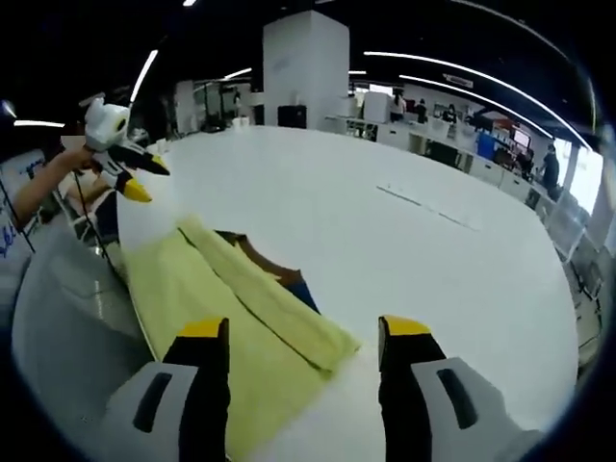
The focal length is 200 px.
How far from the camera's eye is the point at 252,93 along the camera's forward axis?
2.980m

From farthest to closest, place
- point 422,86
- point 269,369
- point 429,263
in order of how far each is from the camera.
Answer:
point 422,86
point 429,263
point 269,369

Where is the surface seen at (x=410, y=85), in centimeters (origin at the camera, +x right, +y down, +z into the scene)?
(312.3, -431.7, 421.4)

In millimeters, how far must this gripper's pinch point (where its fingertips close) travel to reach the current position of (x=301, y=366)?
82

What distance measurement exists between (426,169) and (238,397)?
2.875ft

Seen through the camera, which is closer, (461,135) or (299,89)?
(461,135)

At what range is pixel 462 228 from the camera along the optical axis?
36.4 centimetres

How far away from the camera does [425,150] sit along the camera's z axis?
2.507 m

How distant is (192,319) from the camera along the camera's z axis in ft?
0.640

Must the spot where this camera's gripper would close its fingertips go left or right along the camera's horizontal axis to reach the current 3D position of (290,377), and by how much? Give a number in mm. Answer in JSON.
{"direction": "left", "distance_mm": 24}

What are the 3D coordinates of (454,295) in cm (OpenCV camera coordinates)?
(21.9, 9.3, 22.6)

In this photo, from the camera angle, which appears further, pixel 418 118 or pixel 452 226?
pixel 418 118

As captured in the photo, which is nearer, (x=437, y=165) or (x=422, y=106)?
(x=437, y=165)

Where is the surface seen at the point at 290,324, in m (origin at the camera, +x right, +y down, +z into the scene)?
(-0.014, 0.096, 0.196)

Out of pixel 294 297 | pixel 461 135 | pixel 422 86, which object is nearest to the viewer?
pixel 294 297

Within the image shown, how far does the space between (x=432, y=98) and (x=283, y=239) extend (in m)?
6.497

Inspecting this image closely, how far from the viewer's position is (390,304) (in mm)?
228

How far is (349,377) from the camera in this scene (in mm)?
158

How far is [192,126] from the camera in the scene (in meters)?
4.512

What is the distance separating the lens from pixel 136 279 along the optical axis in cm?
22.4

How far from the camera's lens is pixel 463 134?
59.30 inches

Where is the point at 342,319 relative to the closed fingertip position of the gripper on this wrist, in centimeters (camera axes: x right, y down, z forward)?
(3.2, 4.4, 8.7)

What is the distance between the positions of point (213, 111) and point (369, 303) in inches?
247.30

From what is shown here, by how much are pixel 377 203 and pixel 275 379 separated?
397mm

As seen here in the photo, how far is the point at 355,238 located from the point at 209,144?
1047 mm

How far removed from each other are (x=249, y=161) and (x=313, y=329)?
638 millimetres

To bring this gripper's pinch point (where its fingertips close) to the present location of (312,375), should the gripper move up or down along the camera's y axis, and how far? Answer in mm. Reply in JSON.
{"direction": "down", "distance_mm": 79}
